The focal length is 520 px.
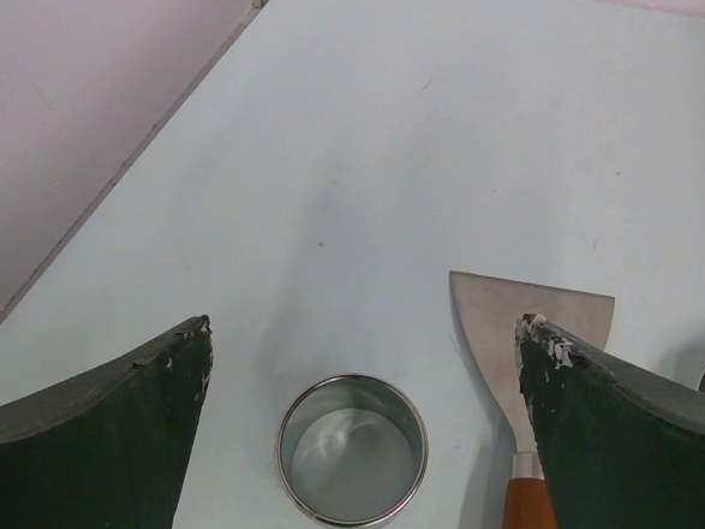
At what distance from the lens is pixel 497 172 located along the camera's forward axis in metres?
0.339

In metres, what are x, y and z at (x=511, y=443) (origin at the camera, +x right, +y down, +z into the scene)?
(0.073, 0.082, 0.235)

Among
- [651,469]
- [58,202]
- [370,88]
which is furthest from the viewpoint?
[370,88]

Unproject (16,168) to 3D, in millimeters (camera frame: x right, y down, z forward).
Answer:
(-198, -56, 309)

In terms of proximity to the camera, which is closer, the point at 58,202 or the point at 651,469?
the point at 651,469

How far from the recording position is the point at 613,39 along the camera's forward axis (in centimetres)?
43.0

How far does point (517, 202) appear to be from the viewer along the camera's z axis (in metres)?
0.323

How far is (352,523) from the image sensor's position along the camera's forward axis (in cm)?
20.2

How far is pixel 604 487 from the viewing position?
94 millimetres

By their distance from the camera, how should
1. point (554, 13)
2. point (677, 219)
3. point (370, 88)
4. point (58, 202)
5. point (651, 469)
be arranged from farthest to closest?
point (554, 13) > point (370, 88) > point (58, 202) > point (677, 219) > point (651, 469)

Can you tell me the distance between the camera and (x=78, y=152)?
1.145ft

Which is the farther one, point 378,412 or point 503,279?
point 503,279

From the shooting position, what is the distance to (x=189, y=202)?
32.6cm

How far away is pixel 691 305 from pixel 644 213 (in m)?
0.068

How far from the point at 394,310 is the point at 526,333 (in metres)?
0.139

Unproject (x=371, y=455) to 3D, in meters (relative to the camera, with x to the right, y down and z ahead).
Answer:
(0.009, 0.086, 0.233)

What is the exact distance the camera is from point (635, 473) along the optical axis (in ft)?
0.272

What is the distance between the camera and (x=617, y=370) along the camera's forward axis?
100mm

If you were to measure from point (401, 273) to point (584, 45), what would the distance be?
28.5 cm

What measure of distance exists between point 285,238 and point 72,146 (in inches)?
6.34

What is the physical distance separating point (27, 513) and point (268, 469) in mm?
170

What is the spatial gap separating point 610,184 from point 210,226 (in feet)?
0.839

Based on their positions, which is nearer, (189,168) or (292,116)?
(189,168)
